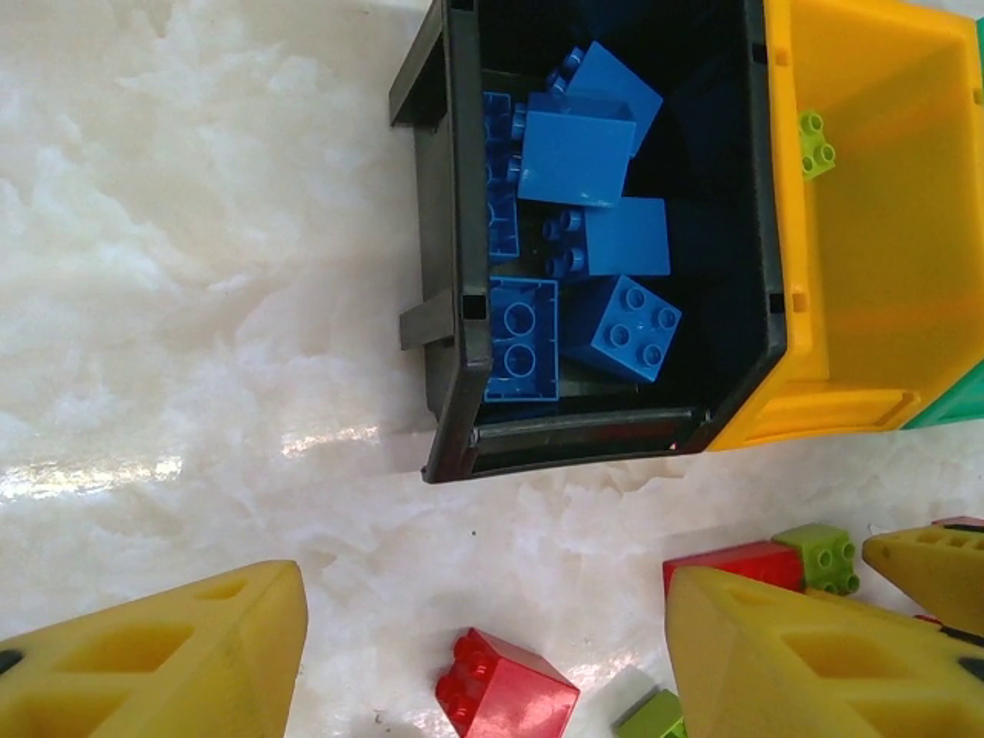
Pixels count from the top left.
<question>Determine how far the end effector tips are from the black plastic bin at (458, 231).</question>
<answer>107 mm away.</answer>
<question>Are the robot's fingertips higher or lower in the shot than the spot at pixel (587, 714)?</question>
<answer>In the shot, the robot's fingertips appear higher than the spot at pixel (587, 714).</answer>
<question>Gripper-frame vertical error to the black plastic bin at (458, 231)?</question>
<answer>Shift 33 mm up.</answer>
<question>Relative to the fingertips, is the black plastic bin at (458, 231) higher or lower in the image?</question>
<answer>The black plastic bin at (458, 231) is higher in the image.</answer>
